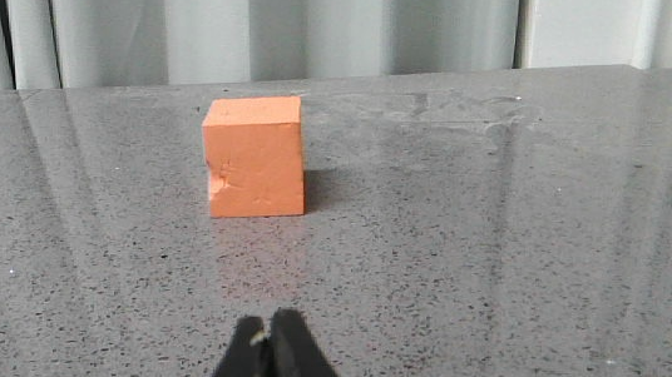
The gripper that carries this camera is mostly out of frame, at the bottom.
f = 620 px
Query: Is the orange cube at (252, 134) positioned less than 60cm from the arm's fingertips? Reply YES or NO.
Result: YES
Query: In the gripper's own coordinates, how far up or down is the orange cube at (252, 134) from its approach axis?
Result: 2.5cm down
